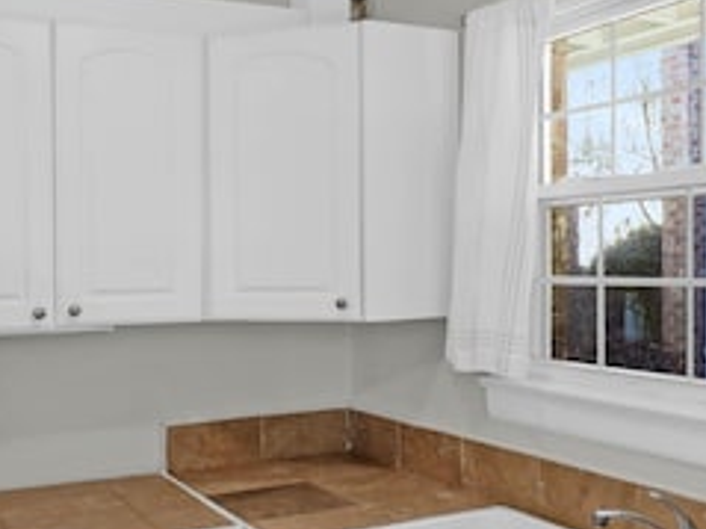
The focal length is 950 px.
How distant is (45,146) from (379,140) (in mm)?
855

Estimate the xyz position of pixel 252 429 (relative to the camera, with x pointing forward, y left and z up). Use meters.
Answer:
(2.95, 0.31, -0.52)

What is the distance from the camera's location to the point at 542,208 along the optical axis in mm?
2380

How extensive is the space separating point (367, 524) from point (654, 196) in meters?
1.00

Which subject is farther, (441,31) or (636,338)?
(441,31)

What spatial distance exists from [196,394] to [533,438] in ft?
3.50

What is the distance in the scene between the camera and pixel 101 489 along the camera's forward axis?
2629mm

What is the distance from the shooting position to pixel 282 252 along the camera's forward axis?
256cm

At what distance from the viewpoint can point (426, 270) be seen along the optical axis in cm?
257

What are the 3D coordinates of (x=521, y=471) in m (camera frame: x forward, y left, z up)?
(2.35, -0.42, -0.51)

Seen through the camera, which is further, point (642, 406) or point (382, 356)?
point (382, 356)

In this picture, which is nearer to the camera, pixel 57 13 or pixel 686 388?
pixel 686 388

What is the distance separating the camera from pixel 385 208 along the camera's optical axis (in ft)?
8.26

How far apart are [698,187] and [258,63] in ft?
3.98

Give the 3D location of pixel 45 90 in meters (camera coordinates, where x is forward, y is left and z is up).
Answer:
(2.35, 0.77, 0.44)

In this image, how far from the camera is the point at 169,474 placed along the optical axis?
2.80 meters

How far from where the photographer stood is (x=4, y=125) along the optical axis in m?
2.30

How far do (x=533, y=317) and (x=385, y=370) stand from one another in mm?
693

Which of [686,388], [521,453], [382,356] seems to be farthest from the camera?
[382,356]

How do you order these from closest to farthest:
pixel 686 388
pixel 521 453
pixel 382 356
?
pixel 686 388 < pixel 521 453 < pixel 382 356

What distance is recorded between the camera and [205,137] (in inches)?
102

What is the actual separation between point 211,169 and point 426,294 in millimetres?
678

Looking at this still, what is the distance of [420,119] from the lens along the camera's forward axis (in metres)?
2.56
